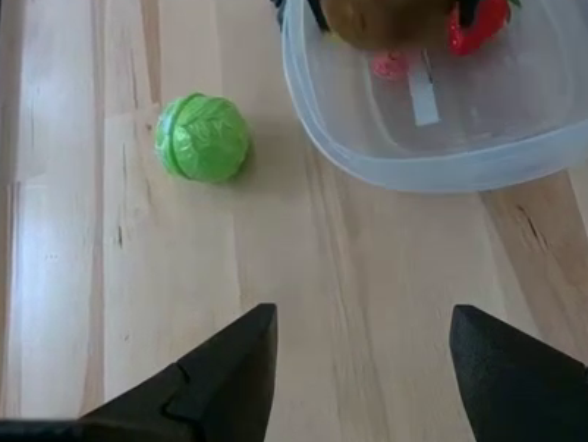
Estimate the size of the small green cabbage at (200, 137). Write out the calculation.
Physical size ≈ 5.2 cm
Edges: (155, 128), (250, 147)
Apparent size = √((250 − 155)² + (147 − 128)²) = 97 px
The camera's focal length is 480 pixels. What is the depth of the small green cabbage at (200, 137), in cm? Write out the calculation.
Distance from the camera = focal length × physical size ÷ apparent size = 480 × 5.2 ÷ 97 = 25.7 cm
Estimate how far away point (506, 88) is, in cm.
24.8
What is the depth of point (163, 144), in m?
0.256
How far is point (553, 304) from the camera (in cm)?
21.4
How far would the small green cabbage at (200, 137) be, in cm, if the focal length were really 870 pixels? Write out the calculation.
Distance from the camera = focal length × physical size ÷ apparent size = 870 × 5.2 ÷ 97 = 46.6 cm
